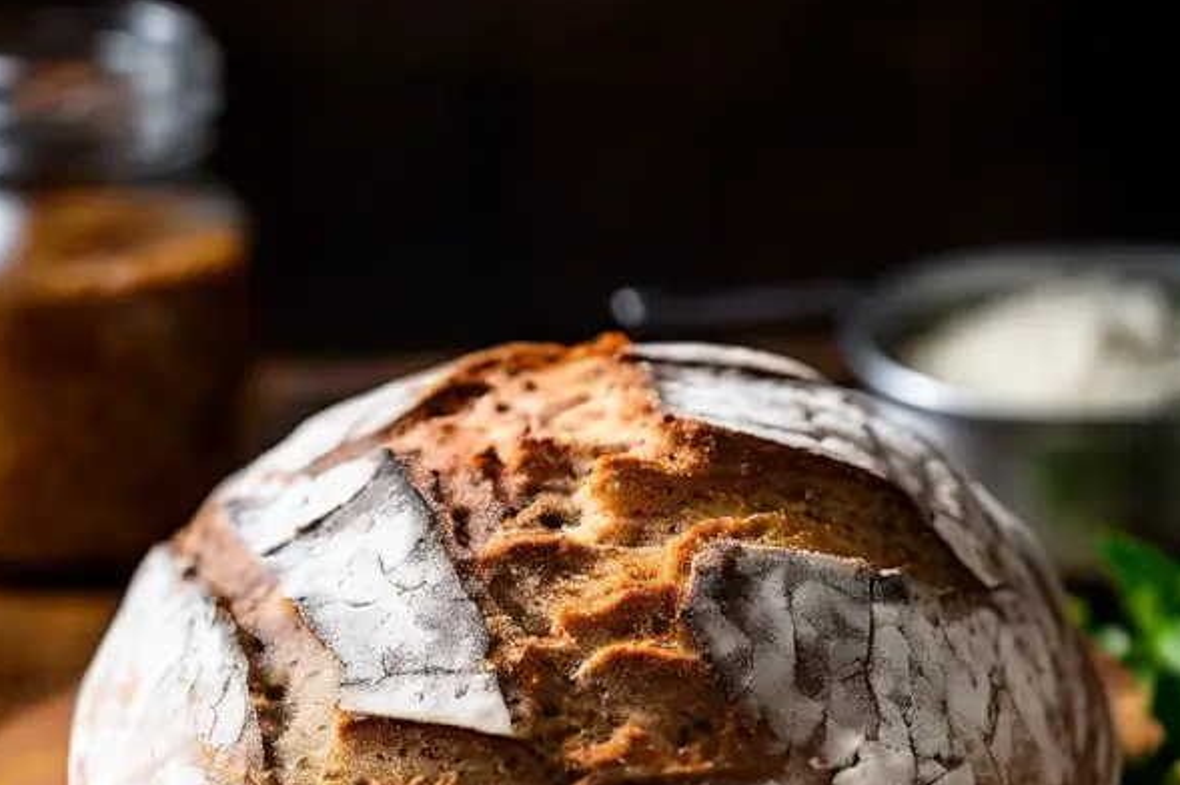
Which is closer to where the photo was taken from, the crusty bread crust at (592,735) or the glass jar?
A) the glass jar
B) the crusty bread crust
B) the crusty bread crust
